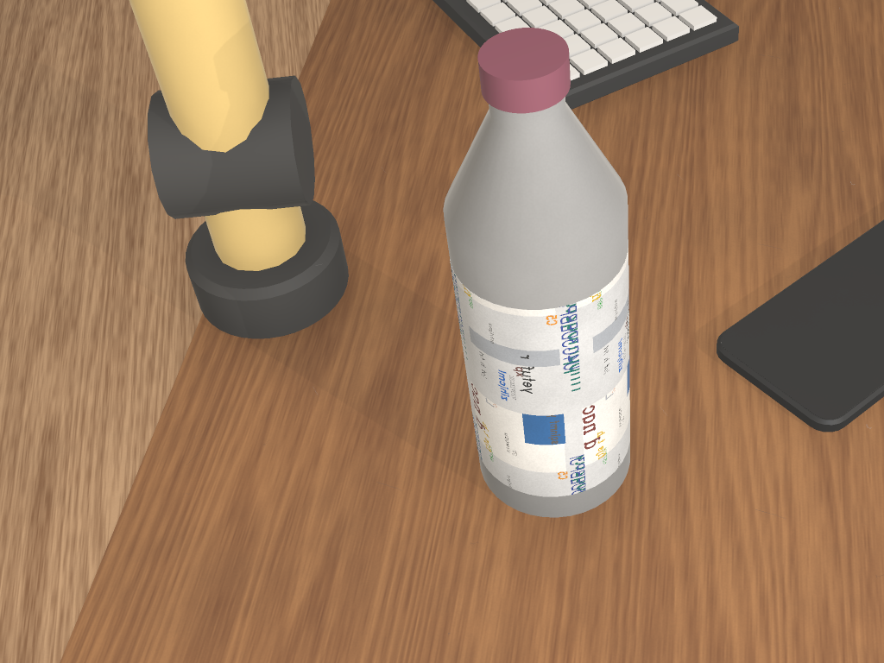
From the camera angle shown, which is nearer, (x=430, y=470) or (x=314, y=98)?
(x=430, y=470)

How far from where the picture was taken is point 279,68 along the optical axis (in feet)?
2.67

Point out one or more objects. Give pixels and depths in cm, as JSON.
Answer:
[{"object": "bottle", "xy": [541, 287], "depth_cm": 45.4}]

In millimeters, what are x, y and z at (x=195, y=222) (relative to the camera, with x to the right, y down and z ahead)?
(-137, -61, 718)

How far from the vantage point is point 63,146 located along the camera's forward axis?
0.78 meters

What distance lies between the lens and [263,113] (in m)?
0.58

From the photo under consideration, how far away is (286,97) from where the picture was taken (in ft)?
1.90

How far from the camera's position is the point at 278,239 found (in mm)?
623

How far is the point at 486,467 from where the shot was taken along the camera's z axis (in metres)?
0.56

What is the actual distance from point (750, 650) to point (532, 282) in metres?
0.17

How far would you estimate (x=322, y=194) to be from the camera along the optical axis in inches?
28.39

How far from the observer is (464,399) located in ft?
1.99

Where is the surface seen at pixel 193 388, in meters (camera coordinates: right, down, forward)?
(-0.121, 0.028, 0.629)

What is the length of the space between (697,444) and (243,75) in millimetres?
256

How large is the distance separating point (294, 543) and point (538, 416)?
129mm

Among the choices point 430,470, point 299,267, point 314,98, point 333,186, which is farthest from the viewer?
point 314,98

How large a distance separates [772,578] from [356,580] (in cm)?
17.1

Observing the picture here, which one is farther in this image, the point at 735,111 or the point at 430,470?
the point at 735,111
